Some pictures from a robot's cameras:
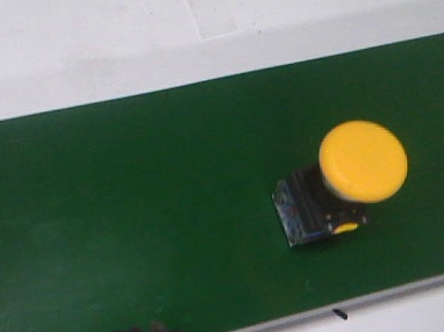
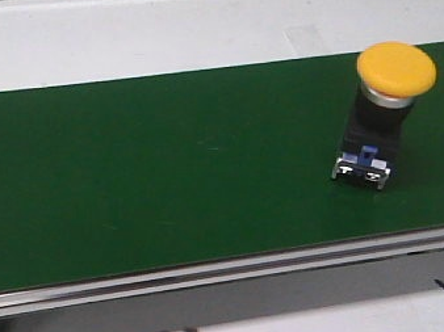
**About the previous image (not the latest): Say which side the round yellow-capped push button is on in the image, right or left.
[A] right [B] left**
A

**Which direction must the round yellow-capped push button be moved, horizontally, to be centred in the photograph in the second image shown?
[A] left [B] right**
A

